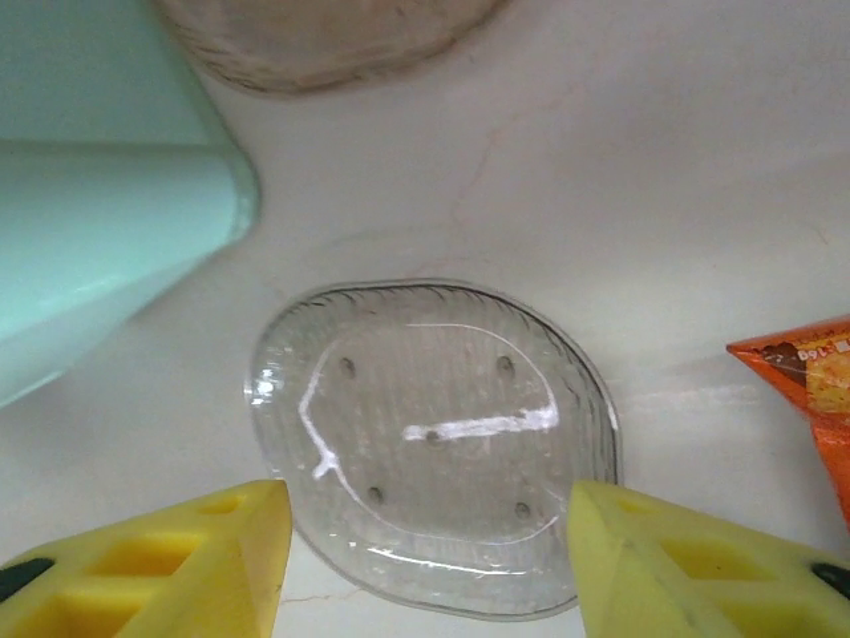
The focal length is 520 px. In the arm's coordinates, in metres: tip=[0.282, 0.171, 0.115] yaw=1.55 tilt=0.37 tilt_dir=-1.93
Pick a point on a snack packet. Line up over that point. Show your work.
Snack packet: pixel (804, 362)
Going straight down, the gripper lands at: (527, 325)
Offset right in the image ≈ 0.069 m
Offset up in the image ≈ 0.013 m (measured parallel to the ground, though from here the point appears below the landing spot)
Image right, in the arm's axes = (cos(yaw), sin(yaw)) = (cos(1.55), sin(1.55)) = (0.021, 1.000)
Image up, in the arm's axes = (-sin(yaw), cos(yaw)) = (-1.000, 0.021)
Move = offset right · image right + offset up · image up = 0.069 · (0.021, 1.000) + 0.013 · (-1.000, 0.021) = (-0.012, 0.069) m
Goal = tip + move = (0.282, 0.171) + (-0.012, 0.069) = (0.270, 0.240) m
Distance to move = √((-0.012)² + 0.069²) = 0.070 m
Lined up already (within 0.02 m)? 0.070 ≥ 0.02, so no
